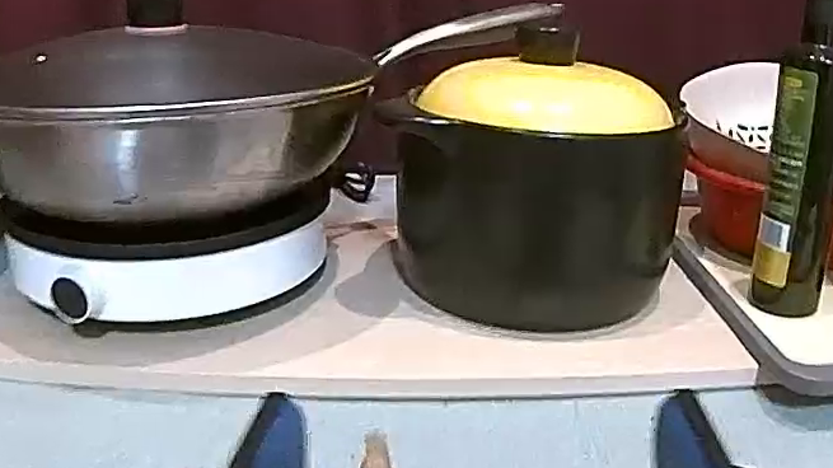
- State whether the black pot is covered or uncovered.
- Covered
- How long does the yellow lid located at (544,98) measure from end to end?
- roughly 5.9 inches
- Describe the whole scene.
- Cookware is lined up on a light-coloured surface in front of a dark reddish backdrop. On the left, a lidded metal pan rests on a white cooker with a round knob, and in the middle stands a black pot with a yellow lid. On the right, a dark bottle stands on a tray near white and red containers, and the gripper's two blue and black fingertips show at the bottom edge.
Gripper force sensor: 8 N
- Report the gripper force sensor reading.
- 8 N
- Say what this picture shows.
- A lidded metal pan on a white portable cooker sits beside a black pot with a yellow lid, with a dark bottle and some bowl-like containers at the right.
